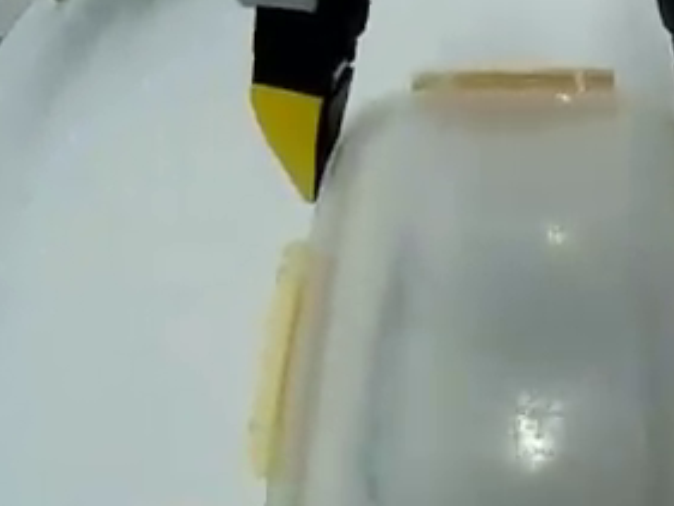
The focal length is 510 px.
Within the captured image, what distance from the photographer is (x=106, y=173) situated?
1.090 ft

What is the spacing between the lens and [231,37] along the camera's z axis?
35.0cm

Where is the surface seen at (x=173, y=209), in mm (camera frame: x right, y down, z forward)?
(-95, -26, 280)

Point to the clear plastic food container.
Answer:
[502,416]

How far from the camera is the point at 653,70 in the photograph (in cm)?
20.7

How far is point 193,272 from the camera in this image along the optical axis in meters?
0.252

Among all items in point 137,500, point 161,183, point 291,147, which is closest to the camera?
point 291,147

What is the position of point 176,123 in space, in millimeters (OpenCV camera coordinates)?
(-111, -85, 321)

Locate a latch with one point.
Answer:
(516, 85)

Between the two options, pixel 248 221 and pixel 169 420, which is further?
pixel 248 221

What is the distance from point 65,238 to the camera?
322 mm

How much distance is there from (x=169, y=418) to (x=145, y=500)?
0.135 feet

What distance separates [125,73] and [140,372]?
0.280 m

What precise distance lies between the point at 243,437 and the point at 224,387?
2.5 centimetres

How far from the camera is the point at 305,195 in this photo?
0.148 metres

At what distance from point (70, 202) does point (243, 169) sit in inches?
6.47

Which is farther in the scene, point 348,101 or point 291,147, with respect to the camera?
point 348,101

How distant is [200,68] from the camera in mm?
345

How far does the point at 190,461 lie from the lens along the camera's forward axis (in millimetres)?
206

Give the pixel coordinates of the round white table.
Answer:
(51, 370)
